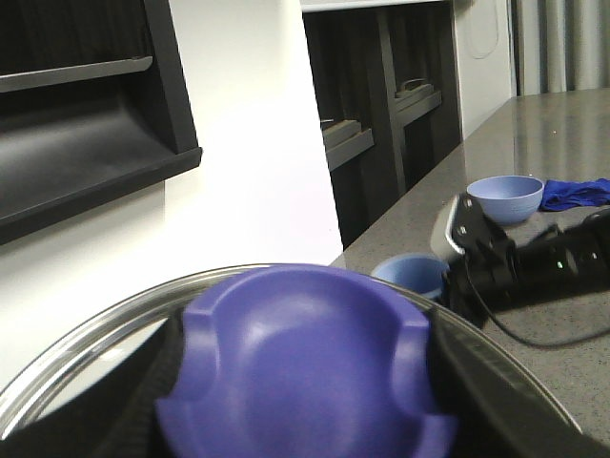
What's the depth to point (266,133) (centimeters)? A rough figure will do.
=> About 77 cm.
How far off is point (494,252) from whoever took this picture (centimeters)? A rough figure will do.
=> The depth is 41 cm.
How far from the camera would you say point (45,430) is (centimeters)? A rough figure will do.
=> It's 6 cm away.
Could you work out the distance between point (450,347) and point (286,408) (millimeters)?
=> 34 mm
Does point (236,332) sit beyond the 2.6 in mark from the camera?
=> Yes
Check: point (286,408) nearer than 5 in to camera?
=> Yes
